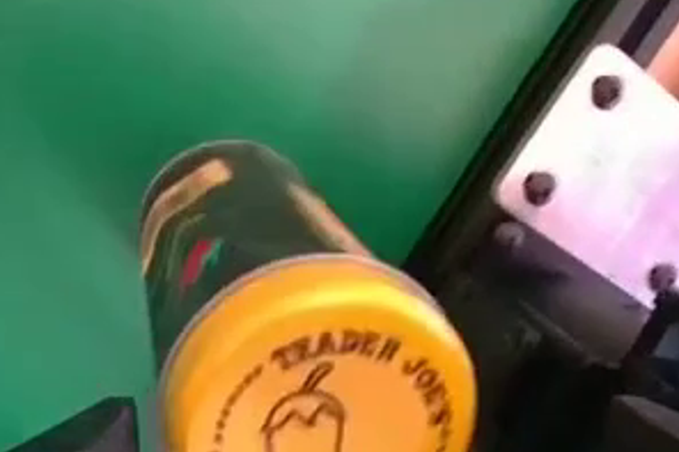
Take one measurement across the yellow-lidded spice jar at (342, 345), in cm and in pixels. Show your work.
Physical size: about 4.9 cm
Edges: (160, 367), (456, 332)
Apparent size = sqrt((456 - 160)^2 + (367 - 332)^2) = 298 px
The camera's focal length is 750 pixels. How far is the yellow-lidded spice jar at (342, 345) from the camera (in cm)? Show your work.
Distance from the camera = focal length * physical size / apparent size = 750 * 4.9 / 298 = 12.3 cm
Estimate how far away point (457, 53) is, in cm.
21.6
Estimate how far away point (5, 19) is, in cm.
18.9
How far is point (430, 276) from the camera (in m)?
0.232
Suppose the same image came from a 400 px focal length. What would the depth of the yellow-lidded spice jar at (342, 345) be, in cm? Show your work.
Distance from the camera = focal length * physical size / apparent size = 400 * 4.9 / 298 = 6.6 cm
